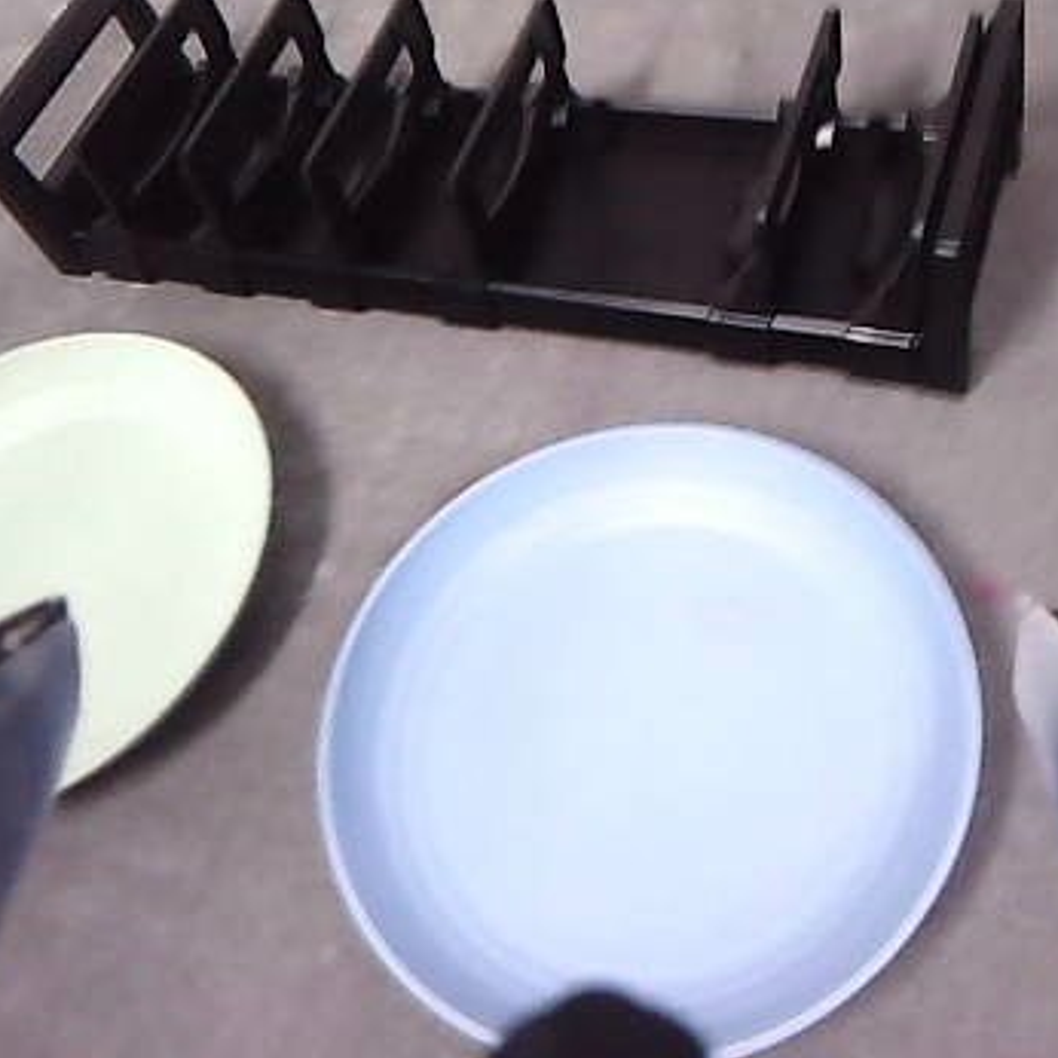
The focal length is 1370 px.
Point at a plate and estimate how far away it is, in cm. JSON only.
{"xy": [649, 741], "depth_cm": 42.8}
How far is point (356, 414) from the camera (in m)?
0.534
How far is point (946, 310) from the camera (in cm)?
44.2
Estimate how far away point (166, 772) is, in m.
0.462
